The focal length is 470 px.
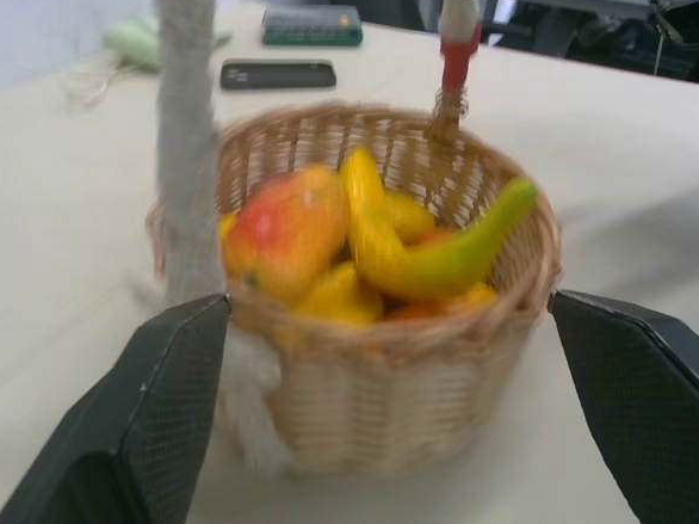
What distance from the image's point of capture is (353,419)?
183 millimetres

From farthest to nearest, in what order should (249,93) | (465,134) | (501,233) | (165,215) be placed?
(249,93) > (465,134) > (501,233) > (165,215)

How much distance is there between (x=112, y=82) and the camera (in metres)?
0.559

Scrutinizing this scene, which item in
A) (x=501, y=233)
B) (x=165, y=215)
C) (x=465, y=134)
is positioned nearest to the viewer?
(x=165, y=215)

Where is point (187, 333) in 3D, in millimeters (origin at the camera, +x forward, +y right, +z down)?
(76, -27, 12)

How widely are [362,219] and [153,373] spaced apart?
18.4 centimetres

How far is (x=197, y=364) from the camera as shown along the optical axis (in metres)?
0.078

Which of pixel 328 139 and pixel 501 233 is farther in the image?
pixel 328 139

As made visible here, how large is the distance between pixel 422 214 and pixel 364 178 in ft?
0.228

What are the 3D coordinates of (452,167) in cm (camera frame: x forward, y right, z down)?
(30.0, 6.5, -5.9)

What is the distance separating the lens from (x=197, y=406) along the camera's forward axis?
0.077 m

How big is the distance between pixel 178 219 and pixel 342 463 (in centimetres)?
13.2

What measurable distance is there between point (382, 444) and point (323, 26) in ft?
2.243

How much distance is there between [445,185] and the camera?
30.7 cm

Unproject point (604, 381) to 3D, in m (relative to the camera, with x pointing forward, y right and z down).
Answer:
(0.082, 0.045, 0.021)

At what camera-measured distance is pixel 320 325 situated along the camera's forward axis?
0.158 meters

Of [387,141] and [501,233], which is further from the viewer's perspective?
[387,141]

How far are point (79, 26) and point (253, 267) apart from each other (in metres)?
0.615

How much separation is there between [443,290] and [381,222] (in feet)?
0.161

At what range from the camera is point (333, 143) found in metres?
0.312

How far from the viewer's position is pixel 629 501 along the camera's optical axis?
0.075 metres

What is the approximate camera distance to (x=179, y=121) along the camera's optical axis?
0.399 feet
